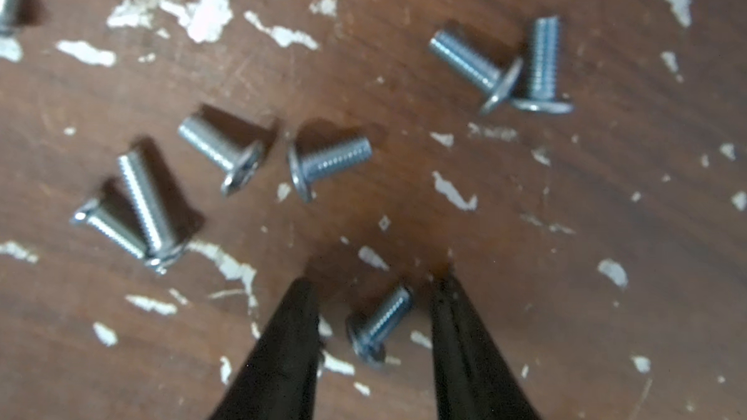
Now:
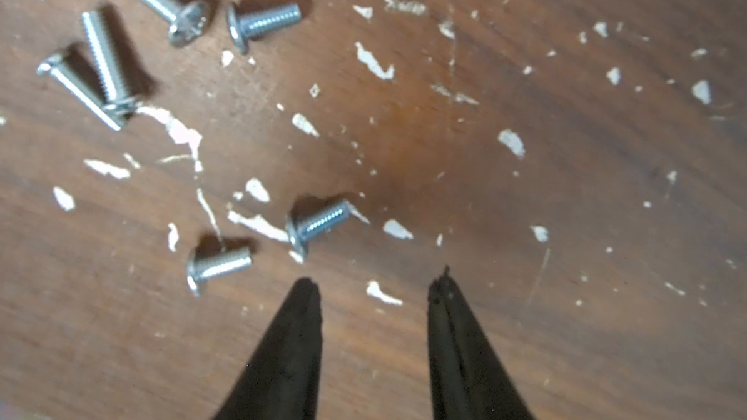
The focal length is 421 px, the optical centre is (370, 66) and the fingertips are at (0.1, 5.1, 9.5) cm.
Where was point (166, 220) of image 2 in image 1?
[218, 354]
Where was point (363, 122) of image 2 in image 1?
[440, 254]
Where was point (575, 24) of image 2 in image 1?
[697, 146]
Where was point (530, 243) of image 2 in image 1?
[629, 374]
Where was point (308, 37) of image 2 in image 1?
[377, 167]
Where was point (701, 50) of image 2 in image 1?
out of view
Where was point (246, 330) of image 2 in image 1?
out of view
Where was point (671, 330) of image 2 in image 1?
out of view
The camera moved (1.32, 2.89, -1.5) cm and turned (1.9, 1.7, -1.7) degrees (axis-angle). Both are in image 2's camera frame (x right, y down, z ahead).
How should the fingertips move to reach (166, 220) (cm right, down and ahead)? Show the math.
Match in image 1: (218, 354)
Lens distortion: small
Without the rotation = (218, 354) rotated by (-1.9, -1.7, 1.7) degrees = (191, 374)
Disparity in y = 374 - 220 = 154 px
Pixels from centre = 374 - 66 = 308 px
Depth = (focal length · move down - pixels from centre · move ahead) / disparity = (421 · 2.89 - 308 · (-1.5)) / 154 = (1216.69 - (-462)) / 154 = 1678.69 / 154 = 10.9 cm
Right of the camera ≈ -5.3 cm
Down from the camera ≈ 3.7 cm
Offset = (right, down, depth) - fingertips = (-5.3, 3.7, 10.9) - (0.1, 5.1, 9.5) = (-5.4, -1.4, 1.4) cm
Would the fingertips close on that exact spot? no
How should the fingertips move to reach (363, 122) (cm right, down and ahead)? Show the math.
Match in image 1: (440, 254)
Lens distortion: small
Without the rotation = (440, 254) rotated by (-1.9, -1.7, 1.7) degrees = (422, 272)
Disparity in y = 272 - 122 = 150 px
Pixels from centre = 272 - 66 = 206 px
Depth = (focal length · move down - pixels from centre · move ahead) / disparity = (421 · 2.89 - 206 · (-1.5)) / 150 = (1216.69 - (-309)) / 150 = 1525.69 / 150 = 10.2 cm
Right of the camera = (x - centre x) · depth / focal length = (363 - 370) · 10.2 / 421 = -0.2 cm
Down from the camera = (y - centre y) · depth / focal length = (122 - 66) · 10.2 / 421 = 1.4 cm
Offset = (right, down, depth) - fingertips = (-0.2, 1.4, 10.2) - (0.1, 5.1, 9.5) = (-0.3, -3.7, 0.7) cm
Would the fingertips close on that exact spot? no
